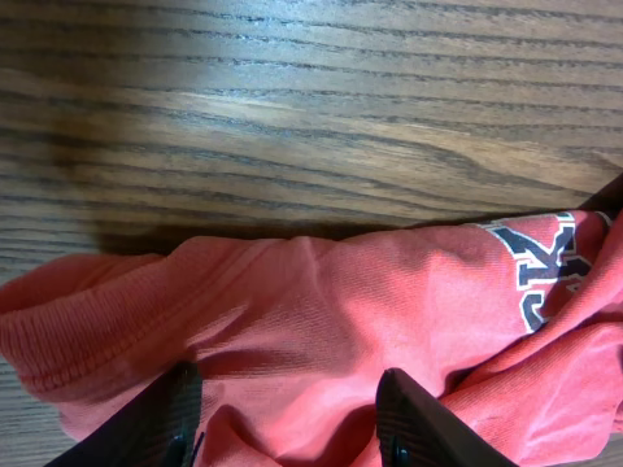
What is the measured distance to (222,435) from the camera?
11.9 cm

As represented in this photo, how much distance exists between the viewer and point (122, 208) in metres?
0.115

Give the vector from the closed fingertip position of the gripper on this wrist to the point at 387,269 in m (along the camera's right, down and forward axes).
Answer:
(0.027, -0.024, 0.027)

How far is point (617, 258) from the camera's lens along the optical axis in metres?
0.155

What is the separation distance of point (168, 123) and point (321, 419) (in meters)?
0.100

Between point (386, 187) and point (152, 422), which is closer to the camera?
point (152, 422)

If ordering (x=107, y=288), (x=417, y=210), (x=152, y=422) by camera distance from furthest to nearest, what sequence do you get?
(x=417, y=210) > (x=107, y=288) > (x=152, y=422)

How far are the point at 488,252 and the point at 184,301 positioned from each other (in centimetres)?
9.7

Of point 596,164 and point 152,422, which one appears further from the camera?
point 596,164

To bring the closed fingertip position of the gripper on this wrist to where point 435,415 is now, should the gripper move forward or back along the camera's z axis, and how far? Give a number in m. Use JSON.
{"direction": "back", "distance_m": 0.026}

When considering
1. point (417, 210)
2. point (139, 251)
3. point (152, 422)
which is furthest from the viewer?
point (417, 210)

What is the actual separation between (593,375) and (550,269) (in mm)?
59

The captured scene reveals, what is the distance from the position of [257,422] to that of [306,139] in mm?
84

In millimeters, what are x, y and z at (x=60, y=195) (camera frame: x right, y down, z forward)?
(-67, -10, 109)

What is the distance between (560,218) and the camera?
0.160 m

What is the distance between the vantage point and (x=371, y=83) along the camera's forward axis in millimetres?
121

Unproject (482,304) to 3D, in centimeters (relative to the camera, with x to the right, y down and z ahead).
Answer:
(5.5, 2.3, 13.9)

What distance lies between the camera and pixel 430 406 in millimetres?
73

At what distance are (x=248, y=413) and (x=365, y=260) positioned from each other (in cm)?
5.5

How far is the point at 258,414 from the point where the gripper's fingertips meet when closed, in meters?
0.033

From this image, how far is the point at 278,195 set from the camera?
12.8 centimetres

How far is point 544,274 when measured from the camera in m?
0.150

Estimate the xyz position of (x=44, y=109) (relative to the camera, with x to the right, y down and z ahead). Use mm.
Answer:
(-65, -30, 99)

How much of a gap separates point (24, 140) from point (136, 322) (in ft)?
0.177

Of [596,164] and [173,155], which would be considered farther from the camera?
[596,164]

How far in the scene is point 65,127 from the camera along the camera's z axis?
0.102 metres

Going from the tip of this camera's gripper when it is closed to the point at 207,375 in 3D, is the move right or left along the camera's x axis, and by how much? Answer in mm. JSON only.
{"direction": "left", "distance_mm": 20}
